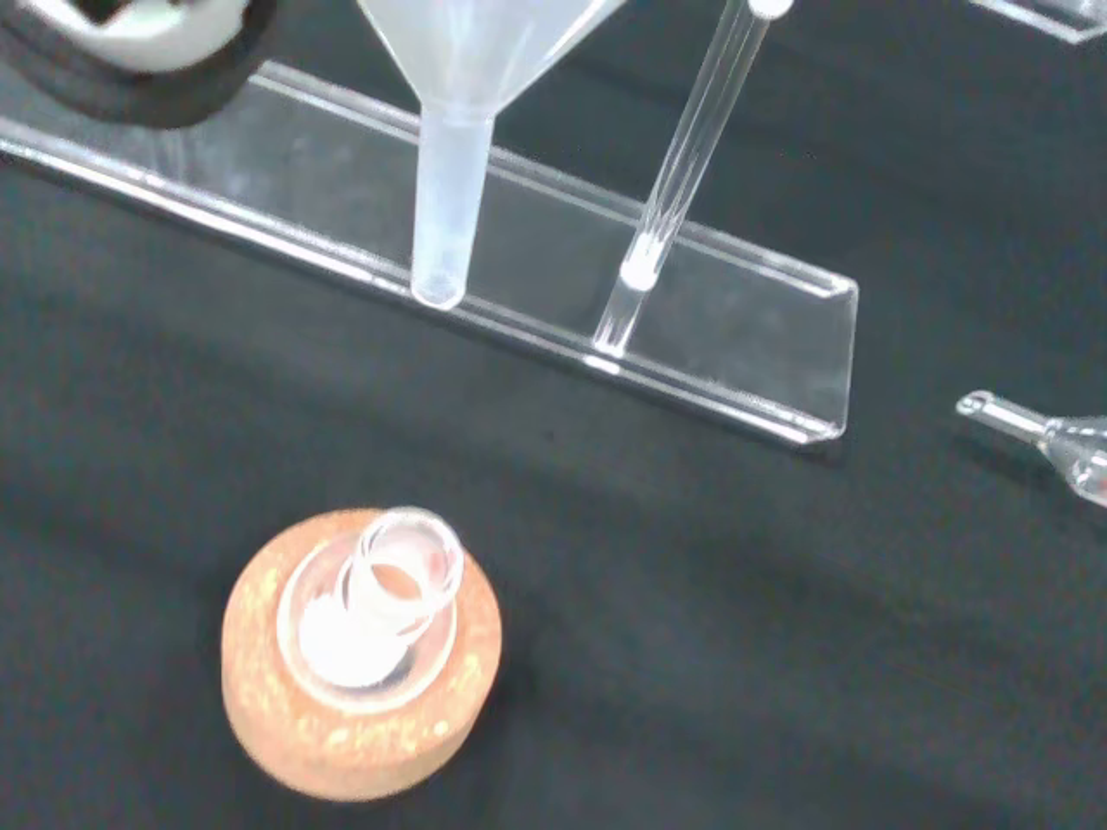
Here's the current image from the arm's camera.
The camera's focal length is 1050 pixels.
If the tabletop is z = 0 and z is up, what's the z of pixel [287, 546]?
3.8 centimeters
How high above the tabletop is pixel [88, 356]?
0.0 centimeters
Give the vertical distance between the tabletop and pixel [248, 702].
3.4 centimeters
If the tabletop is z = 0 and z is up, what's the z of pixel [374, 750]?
3.5 centimeters
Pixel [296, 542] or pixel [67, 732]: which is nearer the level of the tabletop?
pixel [67, 732]
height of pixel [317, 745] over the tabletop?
3.6 centimeters
